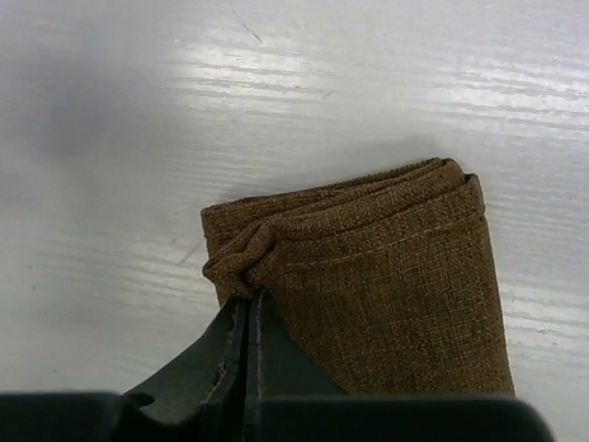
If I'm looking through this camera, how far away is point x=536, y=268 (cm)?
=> 16.6 centimeters
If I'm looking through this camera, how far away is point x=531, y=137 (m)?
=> 0.159 meters
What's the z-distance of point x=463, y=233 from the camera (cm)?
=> 15.5 centimeters
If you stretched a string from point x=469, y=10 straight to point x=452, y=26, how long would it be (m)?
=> 0.006 meters
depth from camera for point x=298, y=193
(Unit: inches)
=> 6.5 inches
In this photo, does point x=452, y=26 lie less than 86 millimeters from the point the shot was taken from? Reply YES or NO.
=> NO
